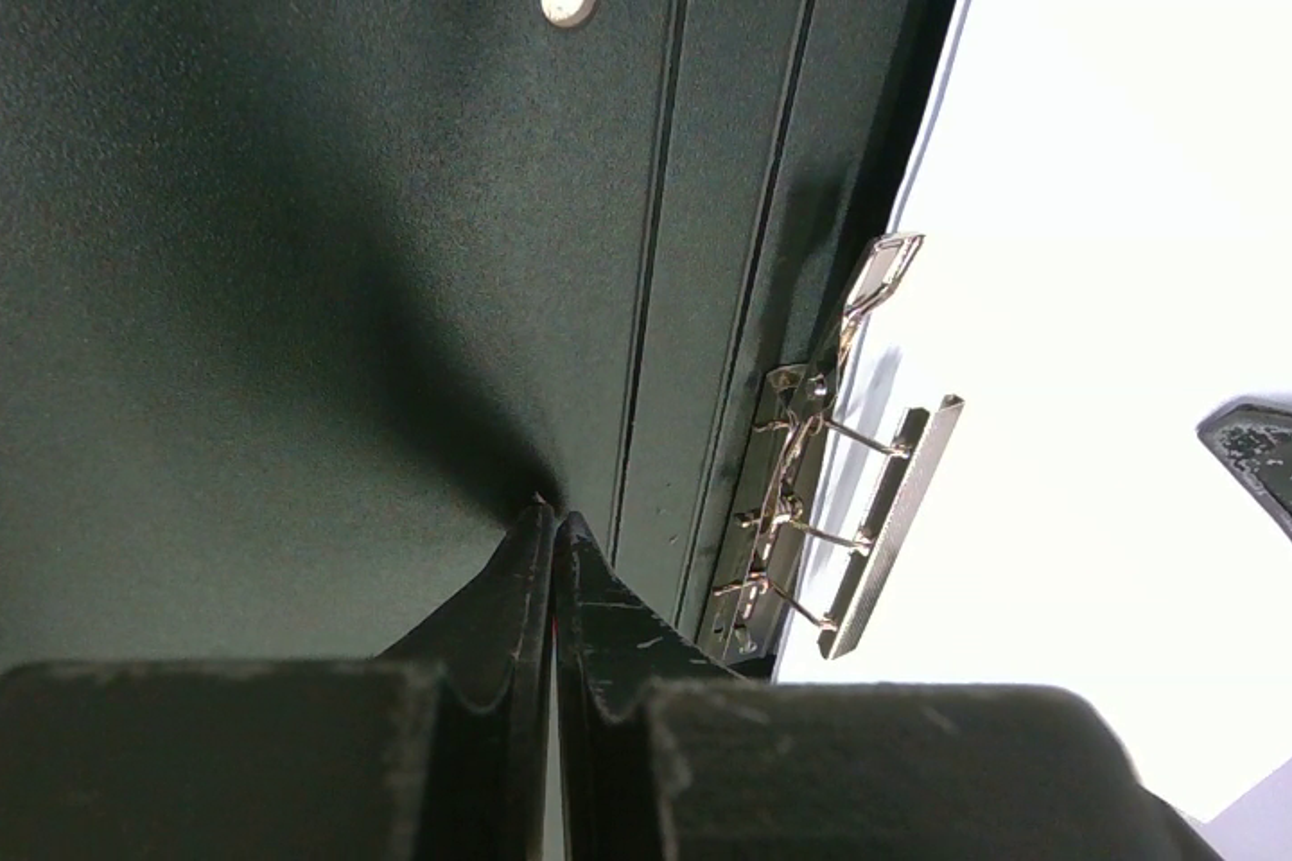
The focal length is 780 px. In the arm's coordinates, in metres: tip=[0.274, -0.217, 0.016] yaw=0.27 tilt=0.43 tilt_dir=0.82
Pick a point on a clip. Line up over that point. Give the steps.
Clip: pixel (761, 560)
Going straight down, the gripper lands at: (543, 520)
Error right in the picture ≈ 0.049 m
Error up in the picture ≈ -0.022 m
Picture right, in the arm's axes = (cos(yaw), sin(yaw)) = (cos(0.27), sin(0.27)) = (0.964, 0.267)
Picture up, in the arm's axes = (-sin(yaw), cos(yaw)) = (-0.267, 0.964)
Move = error right × picture right + error up × picture up = 0.049 × (0.964, 0.267) + (-0.022) × (-0.267, 0.964) = (0.053, -0.008) m
New position = tip + move = (0.274, -0.217) + (0.053, -0.008) = (0.327, -0.225) m
Distance to move = √(0.053² + (-0.008)²) = 0.054 m
Already lined up (within 0.02 m)? 0.054 ≥ 0.02, so no
